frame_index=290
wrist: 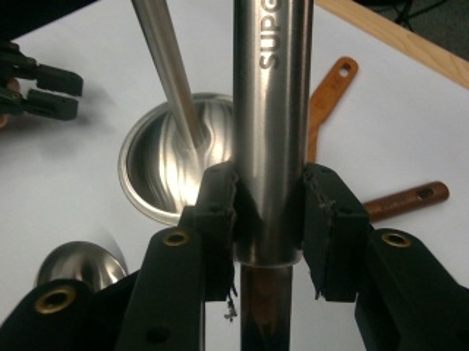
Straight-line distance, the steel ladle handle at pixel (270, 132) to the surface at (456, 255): 22.4 cm.
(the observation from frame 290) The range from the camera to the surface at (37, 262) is 25.8 cm.
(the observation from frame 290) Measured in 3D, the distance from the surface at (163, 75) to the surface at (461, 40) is 148.2 cm.
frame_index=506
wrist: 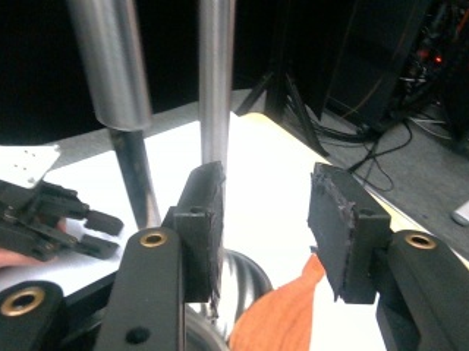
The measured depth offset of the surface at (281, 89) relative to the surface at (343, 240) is 147.5 cm.
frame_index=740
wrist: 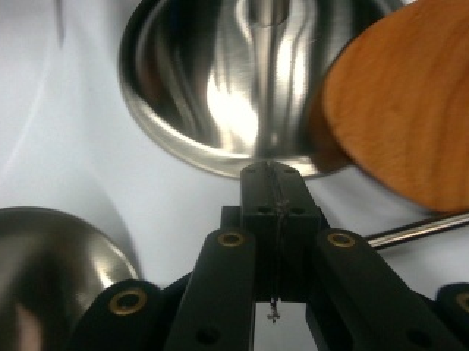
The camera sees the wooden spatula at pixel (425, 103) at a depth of 12.6 cm.
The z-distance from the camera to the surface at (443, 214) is 11.3 cm.
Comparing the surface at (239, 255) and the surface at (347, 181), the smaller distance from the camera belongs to the surface at (239, 255).
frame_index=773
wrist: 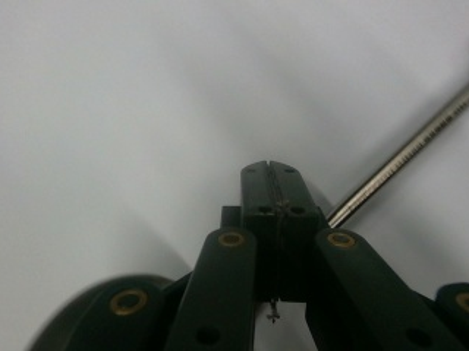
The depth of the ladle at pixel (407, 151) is 11.9 cm.
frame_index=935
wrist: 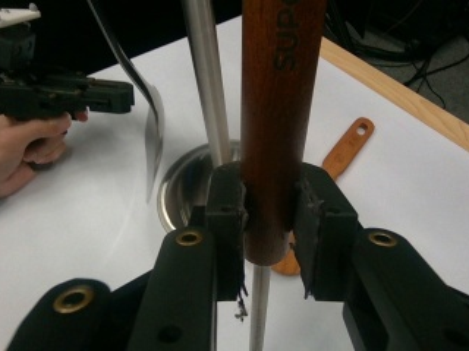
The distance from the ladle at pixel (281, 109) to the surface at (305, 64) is 1.1 cm.
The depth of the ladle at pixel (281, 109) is 7.7 cm.
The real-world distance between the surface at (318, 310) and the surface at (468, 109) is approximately 137.4 cm.
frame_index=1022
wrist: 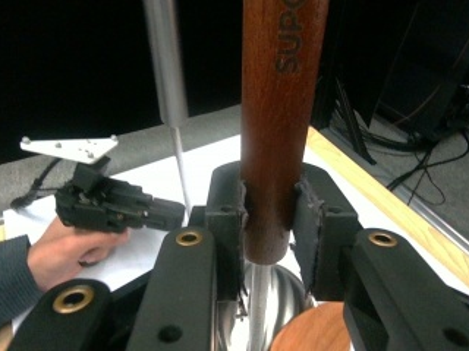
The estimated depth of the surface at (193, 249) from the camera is 6.9 cm.
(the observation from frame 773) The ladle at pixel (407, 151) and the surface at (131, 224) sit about 10.9 cm from each other.
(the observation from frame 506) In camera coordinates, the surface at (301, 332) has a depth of 32.3 cm.
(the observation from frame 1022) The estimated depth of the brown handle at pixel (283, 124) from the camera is 8.0 cm.
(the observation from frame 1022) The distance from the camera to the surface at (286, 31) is 6.7 cm.
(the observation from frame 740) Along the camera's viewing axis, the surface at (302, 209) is 7.8 cm out.
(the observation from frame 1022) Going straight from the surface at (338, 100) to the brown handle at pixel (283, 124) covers 153.9 cm.
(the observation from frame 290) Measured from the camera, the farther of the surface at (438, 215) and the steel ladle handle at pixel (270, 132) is the surface at (438, 215).
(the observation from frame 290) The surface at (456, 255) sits 23.5 cm from the camera.
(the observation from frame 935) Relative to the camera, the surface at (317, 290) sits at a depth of 8.1 cm.
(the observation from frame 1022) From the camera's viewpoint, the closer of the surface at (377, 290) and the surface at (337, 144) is the surface at (377, 290).
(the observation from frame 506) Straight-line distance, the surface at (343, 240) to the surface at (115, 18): 8.4 cm.
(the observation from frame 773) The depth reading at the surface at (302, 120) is 12.8 cm.
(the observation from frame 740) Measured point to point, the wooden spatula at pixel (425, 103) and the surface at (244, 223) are 9.6 cm apart.
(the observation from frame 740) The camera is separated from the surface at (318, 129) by 13.1 cm.
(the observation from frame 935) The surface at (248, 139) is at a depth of 8.6 cm.
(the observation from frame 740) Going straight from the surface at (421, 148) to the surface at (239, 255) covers 9.1 cm.
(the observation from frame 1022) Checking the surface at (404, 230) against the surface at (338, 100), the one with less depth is the surface at (404, 230).
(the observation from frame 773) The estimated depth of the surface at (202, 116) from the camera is 13.0 cm.
